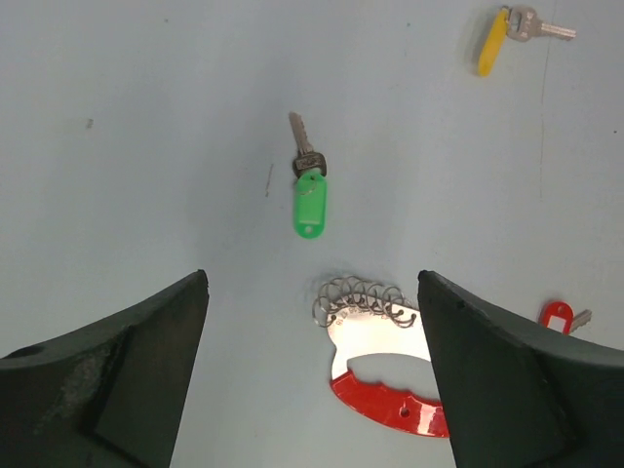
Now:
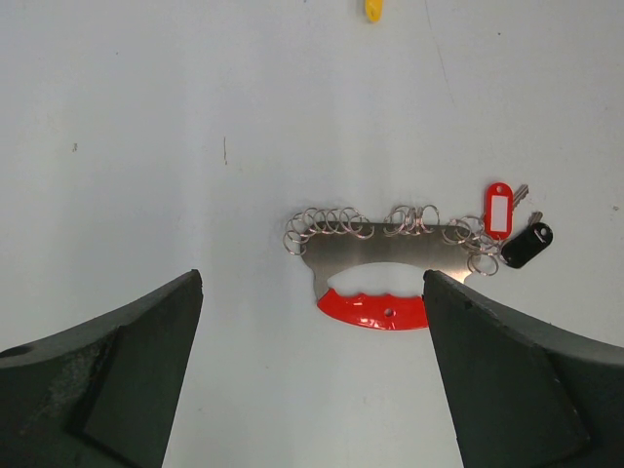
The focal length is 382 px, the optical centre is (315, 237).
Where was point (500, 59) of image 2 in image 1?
[607, 162]
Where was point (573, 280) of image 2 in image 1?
hidden
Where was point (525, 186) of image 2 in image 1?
[588, 312]
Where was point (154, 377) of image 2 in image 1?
on the gripper
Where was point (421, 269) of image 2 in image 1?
hidden
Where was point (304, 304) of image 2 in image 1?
[318, 381]
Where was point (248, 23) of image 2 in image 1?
[334, 32]
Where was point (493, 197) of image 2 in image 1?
[552, 317]
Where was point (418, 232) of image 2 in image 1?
hidden
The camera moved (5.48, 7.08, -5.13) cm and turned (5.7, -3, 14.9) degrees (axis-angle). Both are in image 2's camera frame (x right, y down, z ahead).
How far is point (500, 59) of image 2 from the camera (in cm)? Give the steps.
Same point in image 1: (607, 162)
Lens distortion: small
With the camera's turn undone = (607, 162) rotated by (-5.7, 3, -14.9) degrees = (607, 122)
Disparity in x = 607 − 500 = 107 px
Pixels from centre = 607 − 315 = 292 px
Depth = (focal length × move right − pixels from centre × move ahead) / disparity = (382 × 5.48 − 292 × (-5.13)) / 107 = (2093.36 − (-1497.96)) / 107 = 3591.32 / 107 = 33.6 cm
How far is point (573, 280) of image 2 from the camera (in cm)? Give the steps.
Same point in image 1: hidden, so can't triangulate
Depth by eye ≈ 31.3 cm
